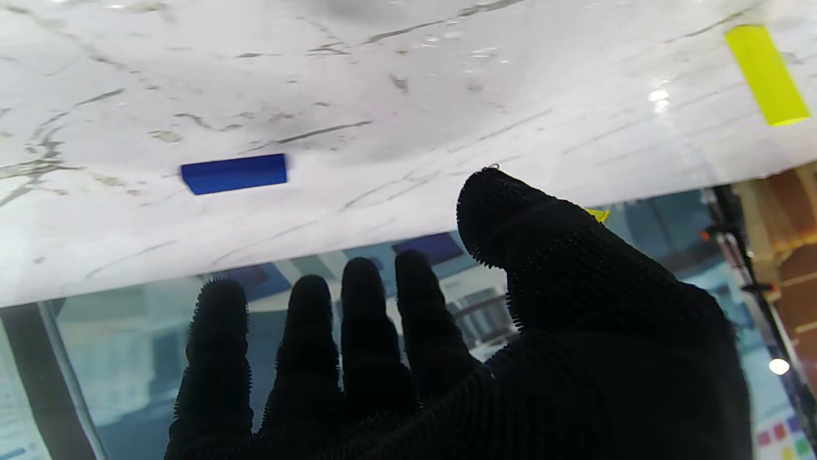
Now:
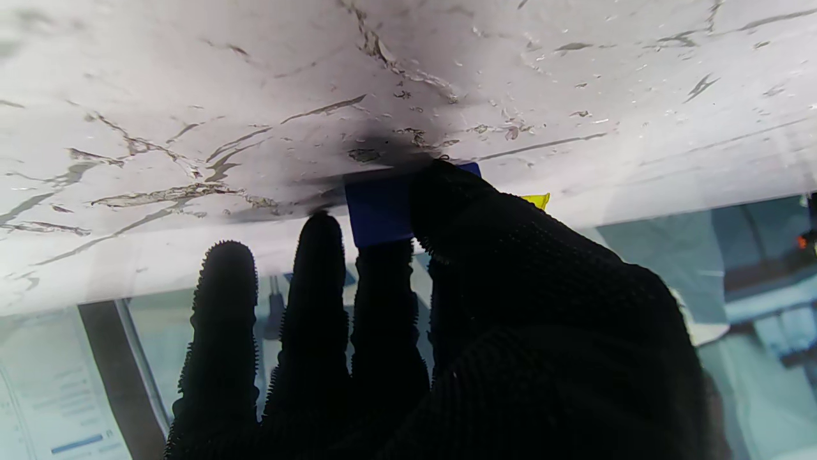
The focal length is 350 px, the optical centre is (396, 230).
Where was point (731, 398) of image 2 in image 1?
hidden
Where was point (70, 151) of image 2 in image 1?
out of view
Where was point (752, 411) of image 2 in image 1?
hidden
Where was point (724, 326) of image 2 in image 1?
hidden
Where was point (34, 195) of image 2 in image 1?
out of view
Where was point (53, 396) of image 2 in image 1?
out of view
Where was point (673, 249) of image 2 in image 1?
hidden
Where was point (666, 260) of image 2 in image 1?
hidden
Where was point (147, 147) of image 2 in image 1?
out of view
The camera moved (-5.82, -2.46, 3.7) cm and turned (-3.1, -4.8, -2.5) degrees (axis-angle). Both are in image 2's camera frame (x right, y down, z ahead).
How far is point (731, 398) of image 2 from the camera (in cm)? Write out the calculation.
In image 1: hidden, so can't triangulate
Estimated depth ≈ 60.9 cm
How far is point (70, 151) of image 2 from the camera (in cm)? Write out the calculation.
In image 1: out of view, so can't triangulate
Estimated depth ≈ 5.5 cm
